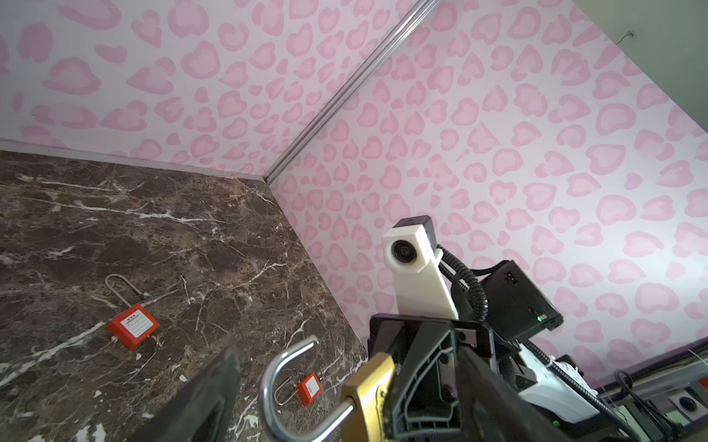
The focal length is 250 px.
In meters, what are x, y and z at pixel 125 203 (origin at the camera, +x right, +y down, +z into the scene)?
(-0.406, -0.031, 0.460)

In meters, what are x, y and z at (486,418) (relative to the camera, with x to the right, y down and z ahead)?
(0.044, 0.057, 0.076)

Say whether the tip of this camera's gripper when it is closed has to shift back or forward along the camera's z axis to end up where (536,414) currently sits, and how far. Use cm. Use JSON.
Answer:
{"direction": "back", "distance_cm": 3.1}

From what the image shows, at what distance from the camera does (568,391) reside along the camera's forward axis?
312mm

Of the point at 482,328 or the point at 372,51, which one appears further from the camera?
the point at 372,51

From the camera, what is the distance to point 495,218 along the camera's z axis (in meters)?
0.687

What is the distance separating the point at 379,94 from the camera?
0.780 metres

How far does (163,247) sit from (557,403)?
64.3cm

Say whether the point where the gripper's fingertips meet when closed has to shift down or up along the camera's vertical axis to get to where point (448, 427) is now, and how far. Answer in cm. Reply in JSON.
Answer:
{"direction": "down", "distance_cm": 7.7}

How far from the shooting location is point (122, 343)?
346mm

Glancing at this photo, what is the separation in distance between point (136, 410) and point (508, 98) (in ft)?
3.101

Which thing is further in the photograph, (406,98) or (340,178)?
(340,178)

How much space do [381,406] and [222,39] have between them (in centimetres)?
59.4

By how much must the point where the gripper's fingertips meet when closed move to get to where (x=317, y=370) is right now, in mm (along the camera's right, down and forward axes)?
(-62, 276, 483)

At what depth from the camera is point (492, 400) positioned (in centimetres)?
7.1

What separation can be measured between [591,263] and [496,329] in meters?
0.598

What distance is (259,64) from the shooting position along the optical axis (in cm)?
55.9

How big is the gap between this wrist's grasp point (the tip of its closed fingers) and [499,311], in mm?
208

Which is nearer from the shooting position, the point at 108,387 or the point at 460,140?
the point at 108,387

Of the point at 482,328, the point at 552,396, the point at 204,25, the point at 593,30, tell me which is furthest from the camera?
the point at 593,30

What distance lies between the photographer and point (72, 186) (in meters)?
0.409

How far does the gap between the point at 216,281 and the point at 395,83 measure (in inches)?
27.82

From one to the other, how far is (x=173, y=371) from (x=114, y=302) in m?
0.128

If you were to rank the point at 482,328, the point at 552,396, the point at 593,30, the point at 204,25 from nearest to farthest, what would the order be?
the point at 482,328 → the point at 552,396 → the point at 204,25 → the point at 593,30

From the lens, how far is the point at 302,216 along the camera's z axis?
92.1 cm

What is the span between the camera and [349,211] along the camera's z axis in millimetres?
851

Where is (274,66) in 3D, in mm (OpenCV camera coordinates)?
(-166, -342, 587)
